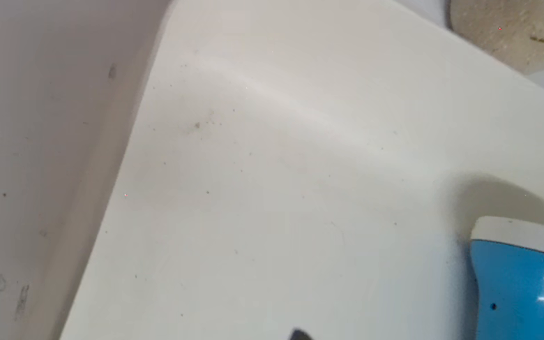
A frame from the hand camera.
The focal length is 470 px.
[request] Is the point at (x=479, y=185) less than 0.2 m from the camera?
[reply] nope
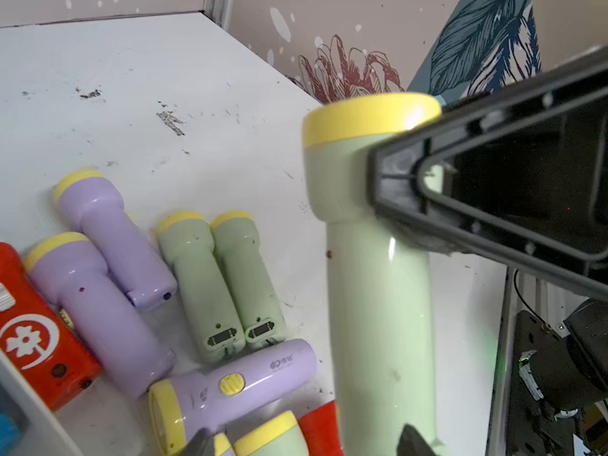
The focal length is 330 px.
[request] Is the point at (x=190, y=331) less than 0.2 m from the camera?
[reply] nope
